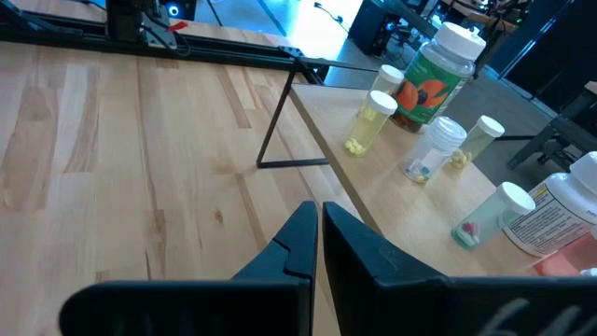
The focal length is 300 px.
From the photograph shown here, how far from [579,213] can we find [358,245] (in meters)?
0.270

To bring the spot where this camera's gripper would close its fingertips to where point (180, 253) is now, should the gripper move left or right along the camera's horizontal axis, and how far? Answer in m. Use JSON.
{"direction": "left", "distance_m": 0.134}

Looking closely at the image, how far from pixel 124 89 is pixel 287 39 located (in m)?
0.460

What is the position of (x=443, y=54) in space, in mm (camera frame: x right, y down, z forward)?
(153, -117, 314)

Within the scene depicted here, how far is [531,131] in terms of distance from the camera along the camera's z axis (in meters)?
3.418

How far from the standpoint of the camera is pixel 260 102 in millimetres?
569

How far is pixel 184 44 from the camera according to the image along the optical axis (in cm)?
58.6

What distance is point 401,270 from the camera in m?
0.061

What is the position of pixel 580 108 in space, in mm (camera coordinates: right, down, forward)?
(2080, -422, 2194)

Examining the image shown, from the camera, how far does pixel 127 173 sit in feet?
1.209

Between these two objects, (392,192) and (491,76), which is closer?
(392,192)

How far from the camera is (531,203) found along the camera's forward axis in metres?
0.220

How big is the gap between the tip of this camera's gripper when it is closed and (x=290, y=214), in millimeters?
304

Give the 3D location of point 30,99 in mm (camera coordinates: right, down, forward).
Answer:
(-354, -89, 398)

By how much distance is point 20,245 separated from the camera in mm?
277

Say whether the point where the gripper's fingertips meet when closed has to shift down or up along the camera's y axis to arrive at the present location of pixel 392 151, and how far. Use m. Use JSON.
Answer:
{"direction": "up", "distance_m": 0.034}

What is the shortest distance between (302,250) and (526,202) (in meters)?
0.224

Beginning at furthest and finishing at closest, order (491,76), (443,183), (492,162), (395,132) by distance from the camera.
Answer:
(491,76) > (492,162) > (395,132) > (443,183)

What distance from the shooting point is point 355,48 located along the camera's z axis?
343.1 centimetres

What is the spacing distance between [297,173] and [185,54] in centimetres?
32.9

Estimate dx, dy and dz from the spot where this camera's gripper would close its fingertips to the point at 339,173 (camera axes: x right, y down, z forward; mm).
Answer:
(28, -13, 170)

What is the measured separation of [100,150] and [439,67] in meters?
0.411

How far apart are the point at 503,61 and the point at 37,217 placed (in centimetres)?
549.3

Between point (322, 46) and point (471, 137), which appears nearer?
point (471, 137)

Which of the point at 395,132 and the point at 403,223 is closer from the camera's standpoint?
the point at 403,223

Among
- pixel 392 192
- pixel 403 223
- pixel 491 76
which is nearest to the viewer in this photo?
pixel 403 223

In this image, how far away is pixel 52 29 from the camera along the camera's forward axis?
482 millimetres
